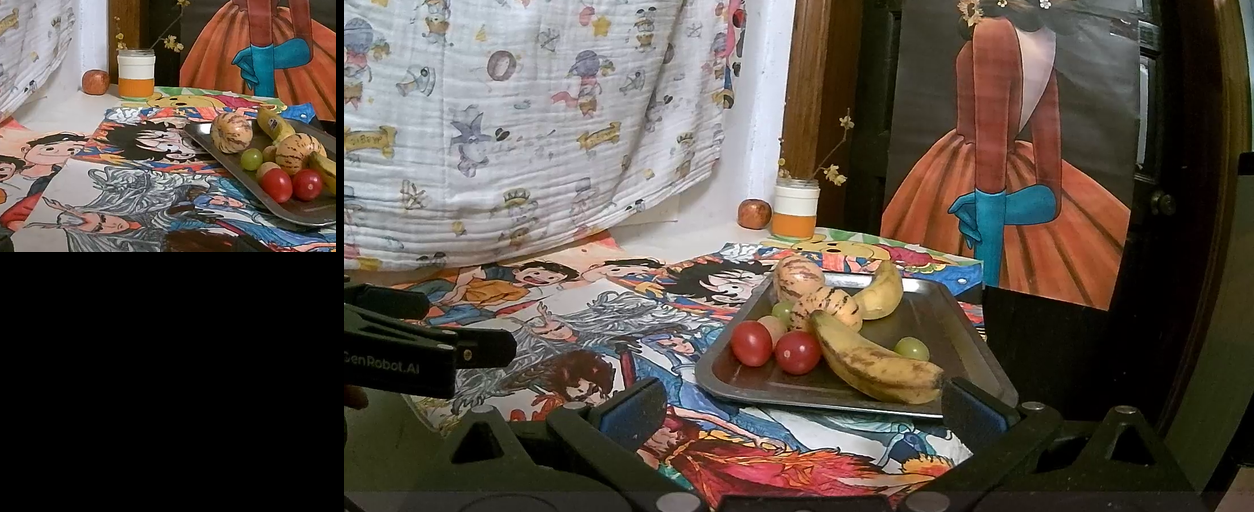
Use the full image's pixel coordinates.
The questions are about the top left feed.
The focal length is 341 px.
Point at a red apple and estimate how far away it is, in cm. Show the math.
Pixel: (96, 81)
Edge pixels: (81, 82), (109, 82)
Span in pixels = 109 − 81 = 28 px
Actual span ≈ 6.6 cm
Distance from the camera = focal length × actual span ÷ span in pixels = 341 × 6.6 ÷ 28 = 80.4 cm
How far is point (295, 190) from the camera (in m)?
0.289
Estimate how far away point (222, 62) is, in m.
0.985
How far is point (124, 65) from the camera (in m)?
0.725
